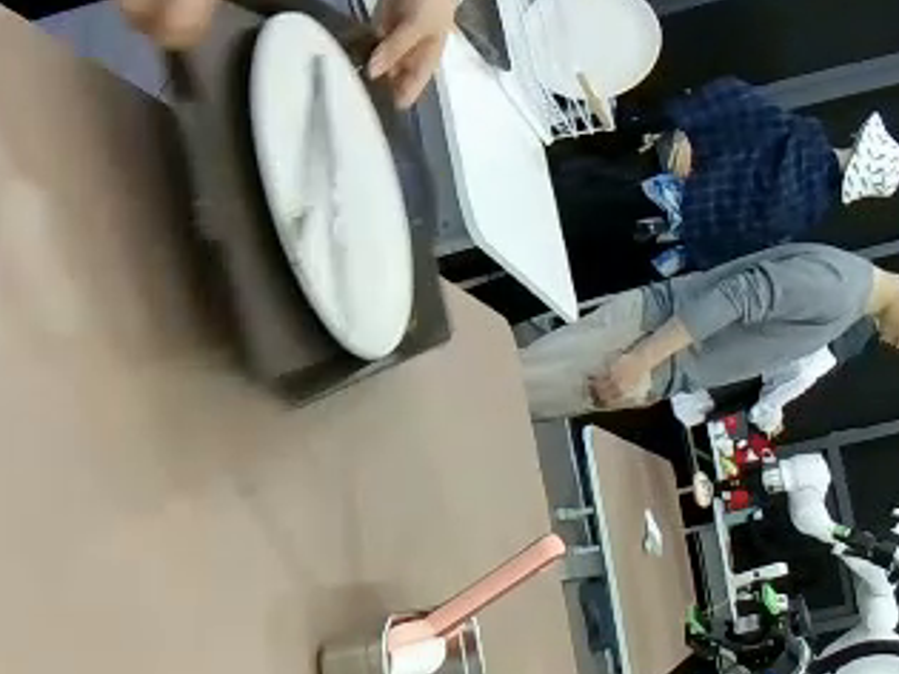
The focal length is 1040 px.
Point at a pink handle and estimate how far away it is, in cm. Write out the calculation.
Position in the image: (549, 549)
Edges: (432, 627), (560, 541)
Size in pixels = √((560 − 432)² + (627 − 541)²) = 154 px
True size ≈ 10.8 cm
Distance from the camera = focal length × true size / size in pixels = 1040 × 10.8 / 154 = 72.9 cm
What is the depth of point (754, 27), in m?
4.806
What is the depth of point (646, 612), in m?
2.336
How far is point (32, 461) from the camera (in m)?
0.466
